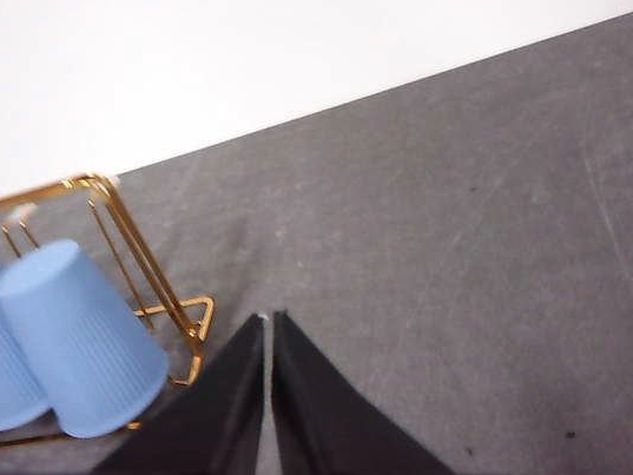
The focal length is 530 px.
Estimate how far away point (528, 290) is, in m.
0.364
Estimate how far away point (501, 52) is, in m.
0.696
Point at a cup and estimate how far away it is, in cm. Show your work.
Location: (99, 367)
Edges: (42, 248), (129, 421)
Size in pixels = sqrt((129 - 42)**2 + (421 - 248)**2) = 194 px
Real size ~ 12.6 cm
Distance from the camera = focal length * real size / size in pixels = 530 * 12.6 / 194 = 34.4 cm
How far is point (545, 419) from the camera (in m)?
0.290
